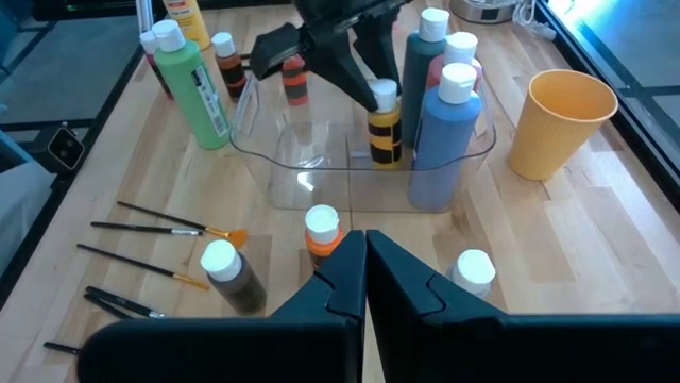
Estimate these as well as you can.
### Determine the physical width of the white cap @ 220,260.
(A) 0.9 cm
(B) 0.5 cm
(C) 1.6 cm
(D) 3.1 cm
D

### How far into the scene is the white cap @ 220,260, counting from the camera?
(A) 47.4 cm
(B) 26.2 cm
B

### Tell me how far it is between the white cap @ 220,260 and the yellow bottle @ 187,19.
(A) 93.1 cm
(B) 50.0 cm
B

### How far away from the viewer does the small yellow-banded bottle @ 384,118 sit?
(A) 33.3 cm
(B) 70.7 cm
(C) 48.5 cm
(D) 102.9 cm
A

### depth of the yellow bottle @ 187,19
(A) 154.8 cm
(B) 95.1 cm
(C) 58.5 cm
C

